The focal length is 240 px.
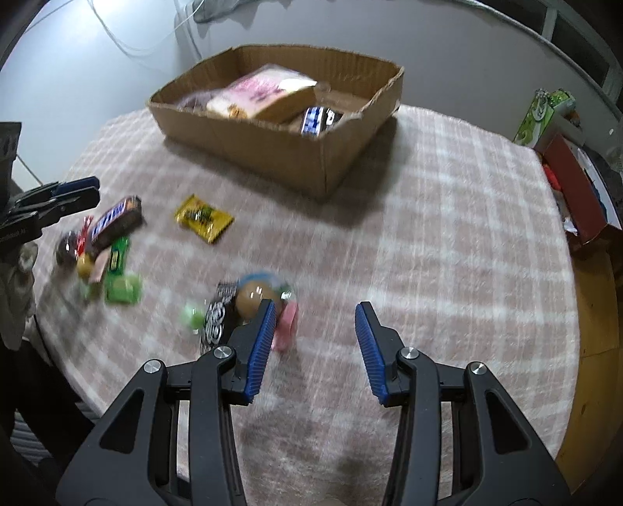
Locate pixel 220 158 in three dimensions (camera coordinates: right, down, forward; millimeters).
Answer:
(-90, -87, 213)

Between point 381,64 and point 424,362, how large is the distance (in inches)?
10.42

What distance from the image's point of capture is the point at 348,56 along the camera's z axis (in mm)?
204

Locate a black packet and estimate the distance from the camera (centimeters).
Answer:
[218,315], 12.6 centimeters

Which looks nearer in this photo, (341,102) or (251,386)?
(251,386)

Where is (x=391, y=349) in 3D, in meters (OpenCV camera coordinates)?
(0.030, 0.039, 0.081)

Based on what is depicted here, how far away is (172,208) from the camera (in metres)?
0.192

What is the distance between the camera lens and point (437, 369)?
0.219 ft

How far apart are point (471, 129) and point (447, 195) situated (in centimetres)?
13.7

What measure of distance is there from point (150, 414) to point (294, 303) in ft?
0.351

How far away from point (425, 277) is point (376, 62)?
22.1 centimetres

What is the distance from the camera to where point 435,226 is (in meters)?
0.165

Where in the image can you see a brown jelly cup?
[253,300]

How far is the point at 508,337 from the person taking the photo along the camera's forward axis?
11.8 cm

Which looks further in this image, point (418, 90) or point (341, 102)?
point (418, 90)

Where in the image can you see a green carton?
(539,113)

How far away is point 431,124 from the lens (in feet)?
0.737

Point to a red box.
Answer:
(576, 195)

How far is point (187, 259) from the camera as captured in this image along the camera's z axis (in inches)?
6.51

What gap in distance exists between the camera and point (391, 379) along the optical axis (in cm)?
6.9

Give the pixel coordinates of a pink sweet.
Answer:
(286, 325)

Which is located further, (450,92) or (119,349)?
(450,92)
